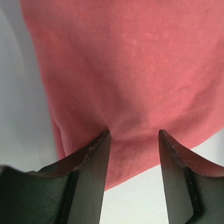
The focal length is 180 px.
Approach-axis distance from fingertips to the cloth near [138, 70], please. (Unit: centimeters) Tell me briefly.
Along the tool axis, the cloth near [138, 70] sits beyond the tool tip by 3.0 centimeters.
